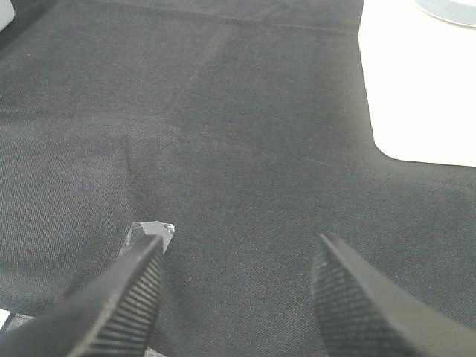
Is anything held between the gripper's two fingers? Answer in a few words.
No, nothing is held.
How far is the black table cloth near (223, 134) from where the fingertips are?
10.9 in
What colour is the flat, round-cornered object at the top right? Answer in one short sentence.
It is white.
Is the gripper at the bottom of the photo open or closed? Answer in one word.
Open
